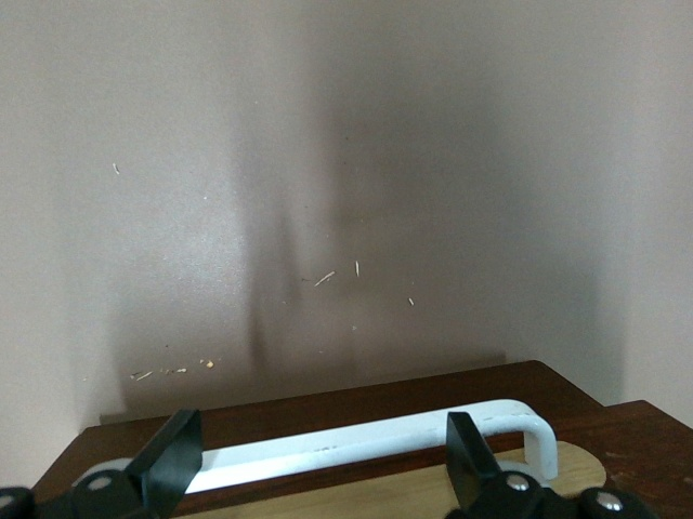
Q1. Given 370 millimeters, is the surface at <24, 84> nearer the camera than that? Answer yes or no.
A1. yes

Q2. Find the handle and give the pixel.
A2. <368, 443>

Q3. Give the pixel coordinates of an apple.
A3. I can't answer that: there isn't an apple in the photo.

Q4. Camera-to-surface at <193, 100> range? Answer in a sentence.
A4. The distance from the camera to the surface at <193, 100> is 260 millimeters.

